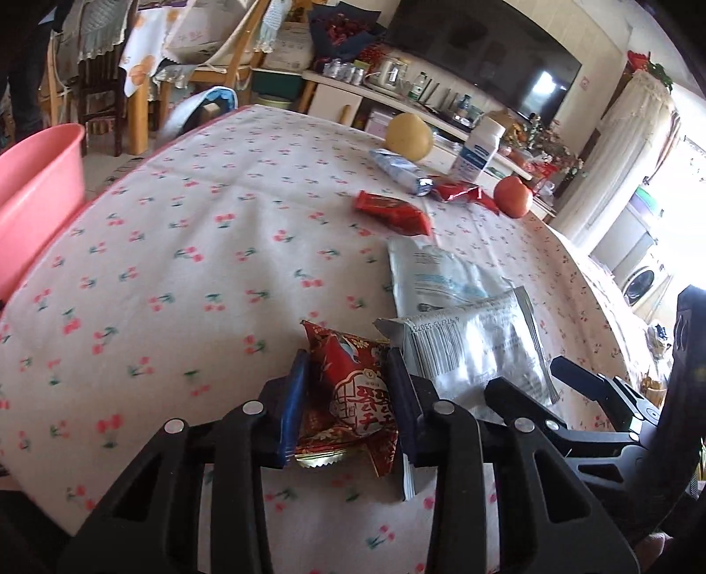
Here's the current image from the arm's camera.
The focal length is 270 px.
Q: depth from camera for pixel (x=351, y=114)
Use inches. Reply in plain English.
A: Pixel (x=351, y=114) lies at roughly 47.4 inches from the camera.
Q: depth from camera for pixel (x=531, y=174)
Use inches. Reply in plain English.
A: Pixel (x=531, y=174) lies at roughly 51.1 inches from the camera.
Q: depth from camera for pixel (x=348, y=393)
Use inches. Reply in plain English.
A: Pixel (x=348, y=393) lies at roughly 3.9 inches from the camera.
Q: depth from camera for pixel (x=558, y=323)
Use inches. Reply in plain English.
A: Pixel (x=558, y=323) lies at roughly 9.7 inches from the camera.
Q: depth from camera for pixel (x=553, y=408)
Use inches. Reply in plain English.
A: Pixel (x=553, y=408) lies at roughly 6.3 inches from the camera.
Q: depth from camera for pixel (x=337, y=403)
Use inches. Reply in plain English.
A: Pixel (x=337, y=403) lies at roughly 3.8 inches from the camera.
